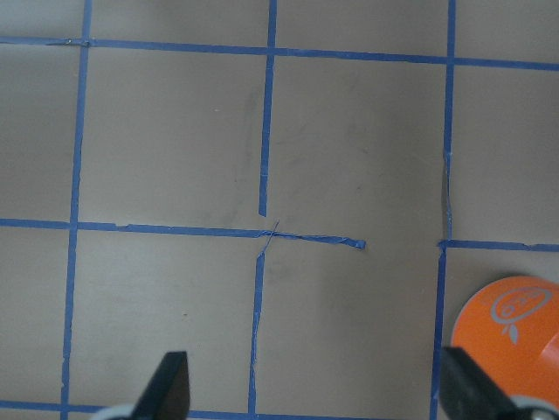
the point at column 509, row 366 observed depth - 39.2 centimeters
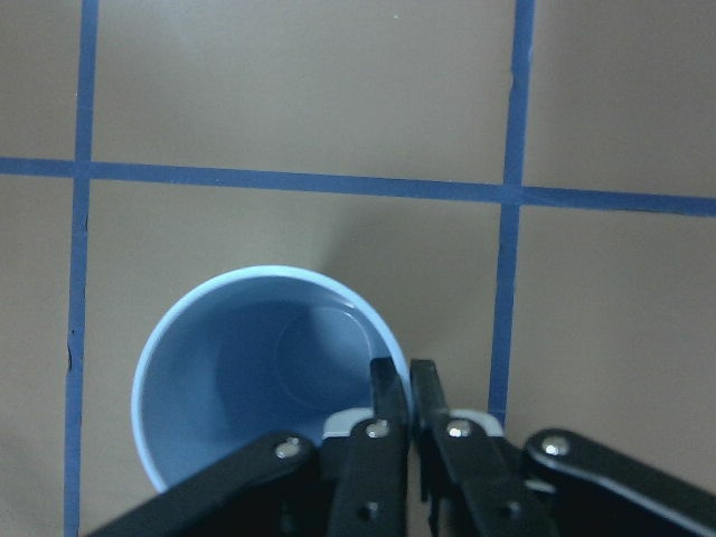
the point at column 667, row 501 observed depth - 8.9 centimeters
